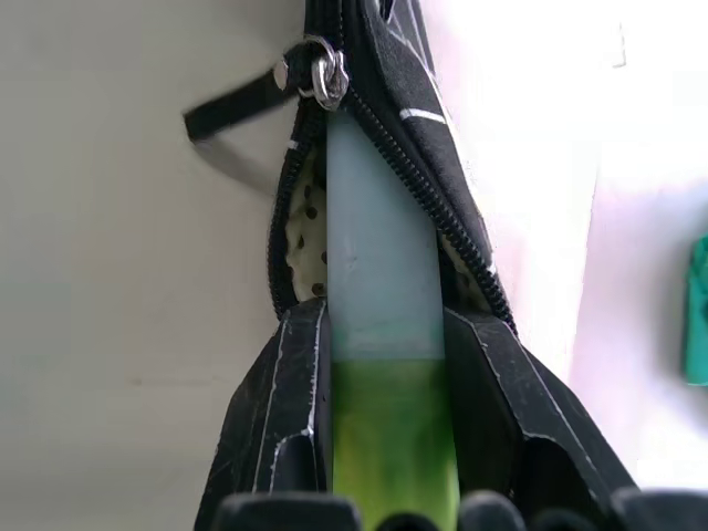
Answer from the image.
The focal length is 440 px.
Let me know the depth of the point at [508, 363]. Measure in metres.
It's roughly 0.07 m from the lens.
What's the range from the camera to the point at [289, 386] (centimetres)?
The depth is 6 cm.
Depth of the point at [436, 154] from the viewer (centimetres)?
I'd say 9 cm.
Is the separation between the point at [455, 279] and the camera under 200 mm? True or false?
true
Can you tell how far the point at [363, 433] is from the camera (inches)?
The depth is 3 in.
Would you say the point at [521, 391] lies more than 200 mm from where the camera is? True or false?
false
